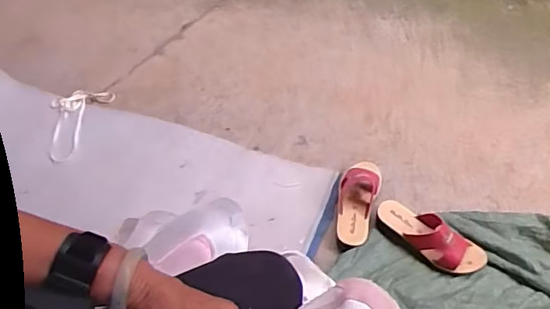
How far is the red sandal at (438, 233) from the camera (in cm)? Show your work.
Edges: (383, 201), (477, 271)
Real size ≈ 23.9 cm
Size in pixels = √((477 - 383)² + (271 - 201)²) = 117 px
Focal length ≈ 510 px
Depth = focal length · real size / size in pixels = 510 · 23.9 / 117 = 104.2 cm
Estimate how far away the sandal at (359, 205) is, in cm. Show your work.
Edges: (365, 161), (344, 248)
Real size ≈ 19.3 cm
Size in pixels = √((365 - 344)² + (248 - 161)²) = 89 px
Depth = focal length · real size / size in pixels = 510 · 19.3 / 89 = 110.6 cm
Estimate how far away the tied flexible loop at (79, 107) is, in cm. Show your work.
Edges: (107, 91), (54, 162)
Real size ≈ 21.5 cm
Size in pixels = √((107 - 54)² + (162 - 91)²) = 89 px
Depth = focal length · real size / size in pixels = 510 · 21.5 / 89 = 123.2 cm
